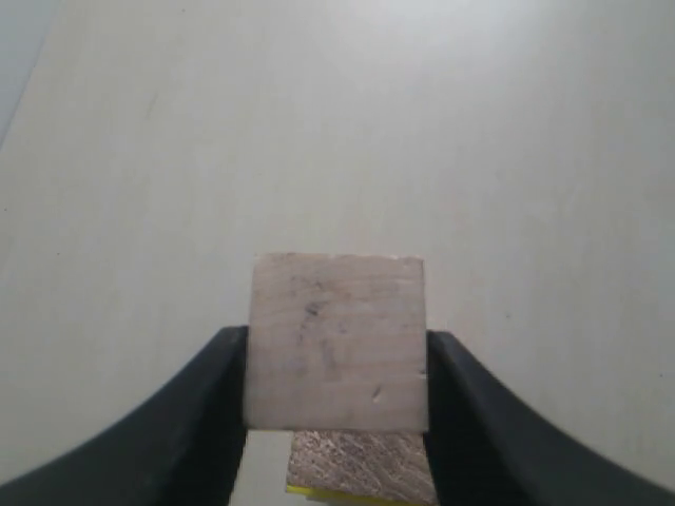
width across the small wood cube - 1.5 in
